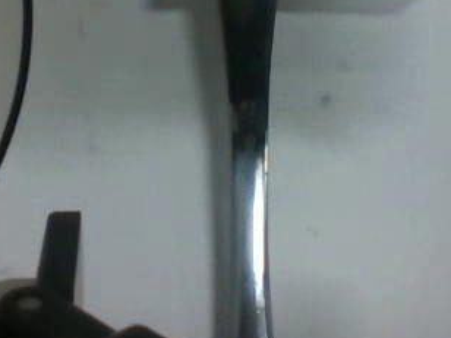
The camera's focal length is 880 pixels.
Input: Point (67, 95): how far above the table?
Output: About 0.0 cm
